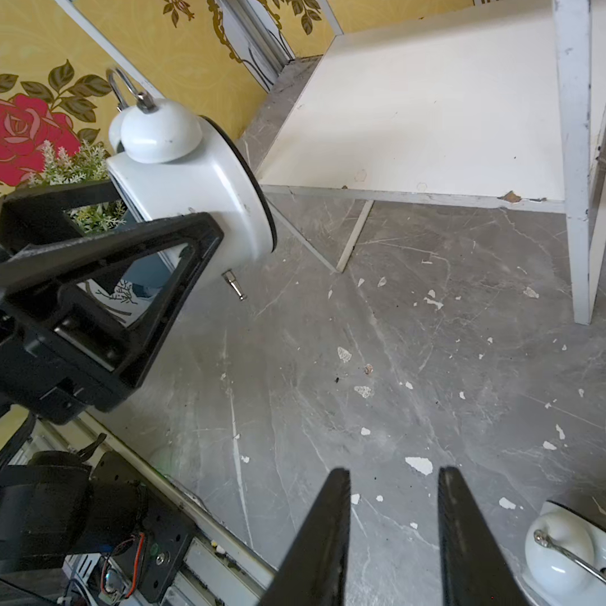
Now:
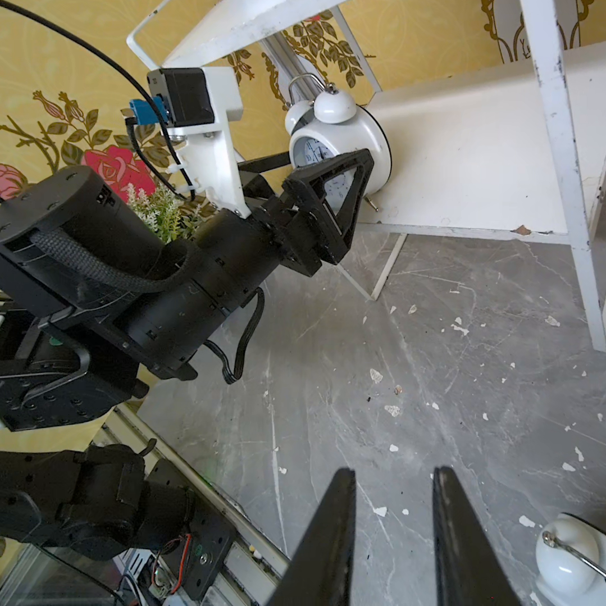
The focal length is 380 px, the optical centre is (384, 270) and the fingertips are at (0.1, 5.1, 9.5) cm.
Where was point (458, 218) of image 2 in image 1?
[436, 183]
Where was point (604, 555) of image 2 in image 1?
[597, 551]
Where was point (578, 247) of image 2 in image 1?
[575, 216]
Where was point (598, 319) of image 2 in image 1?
[584, 290]
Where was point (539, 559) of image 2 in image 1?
[528, 553]
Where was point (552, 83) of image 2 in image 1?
[573, 6]
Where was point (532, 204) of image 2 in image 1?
[521, 166]
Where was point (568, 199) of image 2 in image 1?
[571, 159]
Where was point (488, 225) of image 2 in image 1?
[471, 191]
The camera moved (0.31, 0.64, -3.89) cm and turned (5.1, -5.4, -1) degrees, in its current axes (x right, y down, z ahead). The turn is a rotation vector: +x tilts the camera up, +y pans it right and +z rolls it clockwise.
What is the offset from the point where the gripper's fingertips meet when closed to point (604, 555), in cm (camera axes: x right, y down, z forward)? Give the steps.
Match in image 1: (597, 551)
Lens distortion: small
With the camera's turn undone = (597, 551) rotated by (-5.1, 5.4, 1) degrees = (660, 633)
Parallax in y = 633 - 555 = 78 px
Pixels from centre = 633 - 270 = 363 px
Depth = (focal length · move down - pixels from centre · move ahead) / parallax = (380 · 0.64 - 363 · (-3.89)) / 78 = (243.2 - (-1412.07)) / 78 = 1655.27 / 78 = 21.2 cm
Right of the camera ≈ 12.2 cm
Down from the camera ≈ 14.9 cm
From the fingertips = (right, down, depth) - fingertips = (12.2, 14.9, 21.2) - (0.1, 5.1, 9.5) = (12.1, 9.8, 11.7) cm
Between the fingers? no
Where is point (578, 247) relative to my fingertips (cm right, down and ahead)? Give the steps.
Match in image 1: (575, 216)
Lens distortion: small
With the camera's turn undone = (575, 216) rotated by (-5.1, 5.4, 1) degrees = (621, 252)
Parallax in x = 621 - 578 = 43 px
Pixels from centre = 621 - 384 = 237 px
Depth = (focal length · move right - pixels from centre · move ahead) / parallax = (380 · 0.31 - 237 · (-3.89)) / 43 = (117.8 - (-921.93)) / 43 = 1039.73 / 43 = 24.2 cm
Right of the camera = (x - centre x) · depth / focal length = (578 - 384) · 24.2 / 380 = 12.4 cm
Down from the camera = (y - centre y) · depth / focal length = (247 - 270) · 24.2 / 380 = -1.5 cm
From the fingertips = (right, down, depth) - fingertips = (12.4, -1.5, 24.2) - (0.1, 5.1, 9.5) = (12.3, -6.6, 14.7) cm
Between the fingers? no
